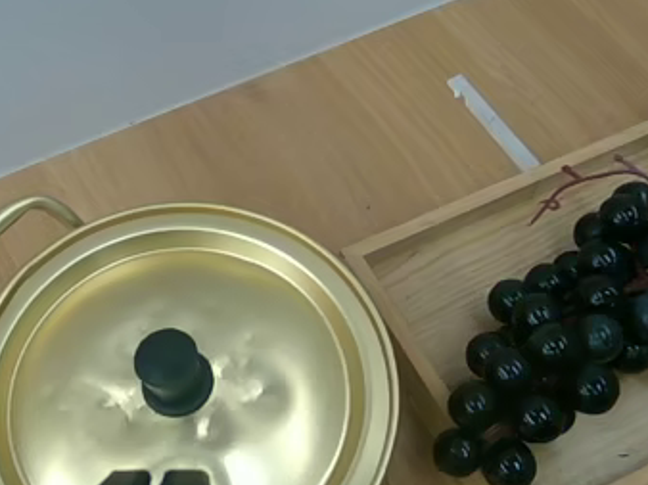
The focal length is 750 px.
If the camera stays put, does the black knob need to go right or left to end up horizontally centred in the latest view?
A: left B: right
B: right
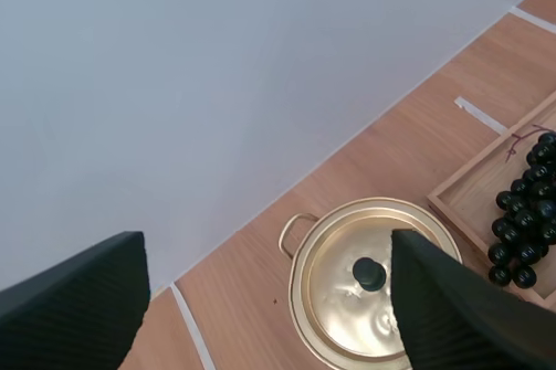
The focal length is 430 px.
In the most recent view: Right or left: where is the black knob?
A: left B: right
B: right
